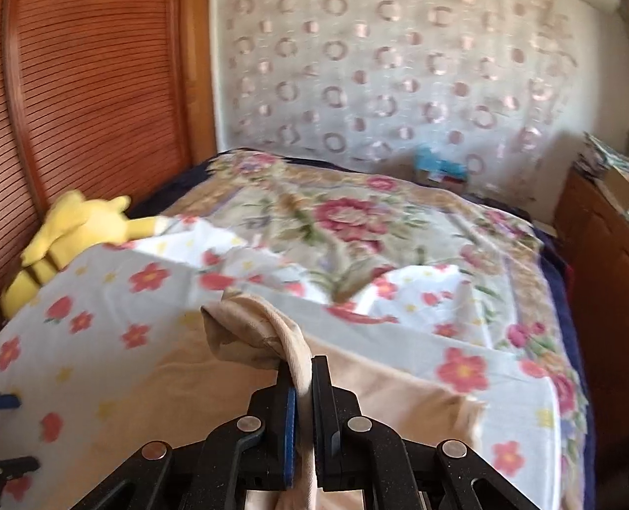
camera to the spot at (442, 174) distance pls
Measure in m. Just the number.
1.56
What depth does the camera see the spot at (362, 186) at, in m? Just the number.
1.18
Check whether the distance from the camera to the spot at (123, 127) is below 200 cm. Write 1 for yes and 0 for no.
1
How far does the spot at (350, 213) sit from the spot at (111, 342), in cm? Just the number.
84
